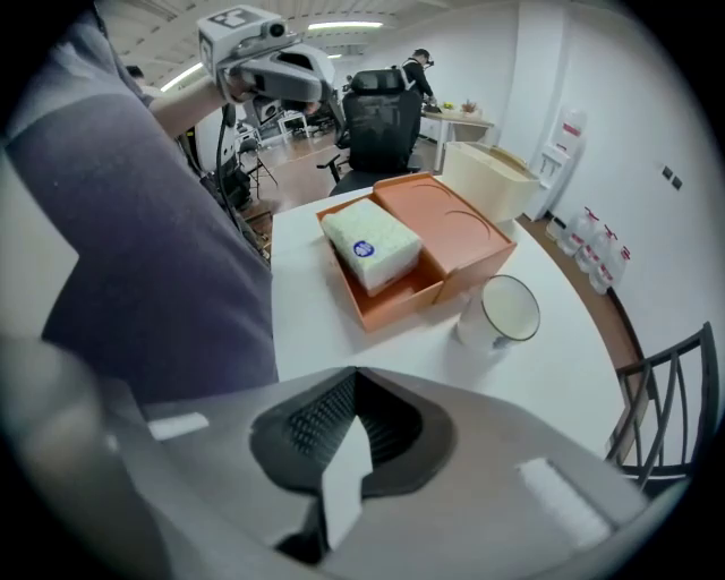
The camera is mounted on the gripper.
The spot at pixel (505, 221) is at a depth of 0.31 meters.
The distance from the camera to the spot at pixel (290, 265) is 0.31 meters.
Going straight from the spot at pixel (357, 152) to the spot at pixel (505, 221) covers 1.07 meters.
The spot at pixel (398, 229) lies at roughly 0.22 meters from the camera.
Looking at the spot at pixel (357, 152) and the spot at pixel (366, 318), the camera sits closer to the spot at pixel (366, 318).
The estimated depth of the spot at pixel (440, 239) from the camera is 0.23 meters.
The camera is separated from the spot at pixel (407, 334) by 0.23 meters.
